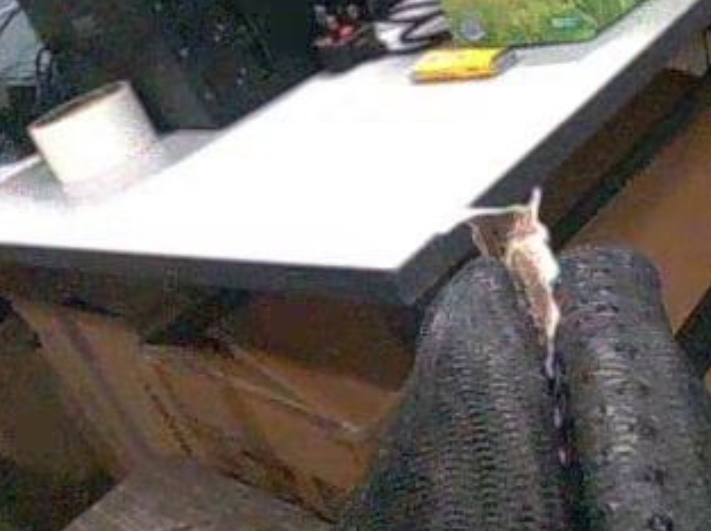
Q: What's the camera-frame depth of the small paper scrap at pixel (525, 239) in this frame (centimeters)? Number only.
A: 9.4
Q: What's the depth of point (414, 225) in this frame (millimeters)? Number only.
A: 399
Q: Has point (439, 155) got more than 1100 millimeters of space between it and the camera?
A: no
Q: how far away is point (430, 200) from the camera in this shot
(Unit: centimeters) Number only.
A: 41.5
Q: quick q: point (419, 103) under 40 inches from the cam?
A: yes
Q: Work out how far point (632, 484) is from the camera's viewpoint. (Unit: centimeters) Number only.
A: 6.0
